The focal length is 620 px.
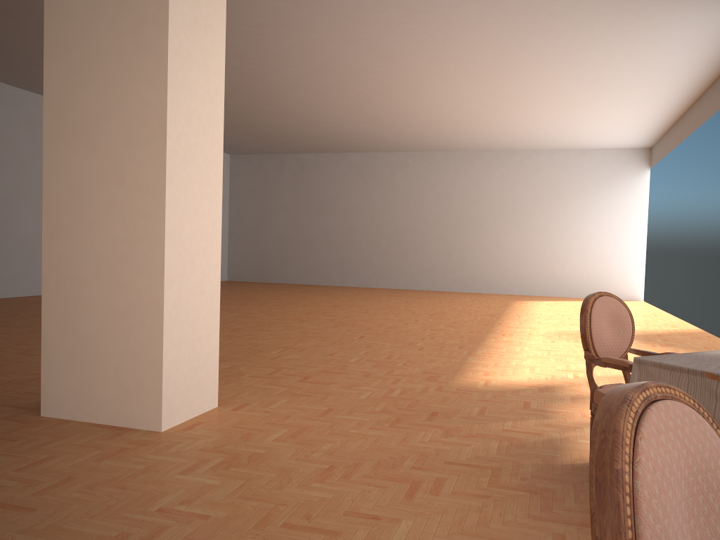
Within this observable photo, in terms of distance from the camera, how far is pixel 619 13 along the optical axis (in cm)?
734

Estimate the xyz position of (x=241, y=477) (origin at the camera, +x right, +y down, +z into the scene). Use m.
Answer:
(-0.58, 0.97, 3.03)

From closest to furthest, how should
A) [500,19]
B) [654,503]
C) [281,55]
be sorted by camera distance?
1. [654,503]
2. [500,19]
3. [281,55]

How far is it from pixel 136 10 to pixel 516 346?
221 inches

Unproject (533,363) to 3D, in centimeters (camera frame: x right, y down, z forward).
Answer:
(180, 89, 648)

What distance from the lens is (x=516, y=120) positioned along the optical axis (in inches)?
528

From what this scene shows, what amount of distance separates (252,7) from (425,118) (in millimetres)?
6561

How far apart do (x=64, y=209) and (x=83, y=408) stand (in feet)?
4.06

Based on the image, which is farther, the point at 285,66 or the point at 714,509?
the point at 285,66

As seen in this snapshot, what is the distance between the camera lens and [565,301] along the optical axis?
1524 cm

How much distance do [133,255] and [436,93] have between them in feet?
28.6

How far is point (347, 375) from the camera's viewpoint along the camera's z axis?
5.57 m

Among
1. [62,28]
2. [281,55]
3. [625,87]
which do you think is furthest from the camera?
[625,87]

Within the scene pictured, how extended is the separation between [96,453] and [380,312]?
26.8 feet

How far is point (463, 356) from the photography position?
6.78 m

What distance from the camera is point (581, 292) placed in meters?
16.8

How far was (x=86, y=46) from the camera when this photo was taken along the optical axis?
3776mm

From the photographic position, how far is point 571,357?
22.7ft

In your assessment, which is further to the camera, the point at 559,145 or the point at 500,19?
the point at 559,145

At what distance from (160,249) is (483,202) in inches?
579

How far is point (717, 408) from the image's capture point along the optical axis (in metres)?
2.46

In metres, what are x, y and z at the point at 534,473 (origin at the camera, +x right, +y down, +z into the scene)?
(0.90, 1.01, 3.21)

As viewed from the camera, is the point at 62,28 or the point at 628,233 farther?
the point at 628,233
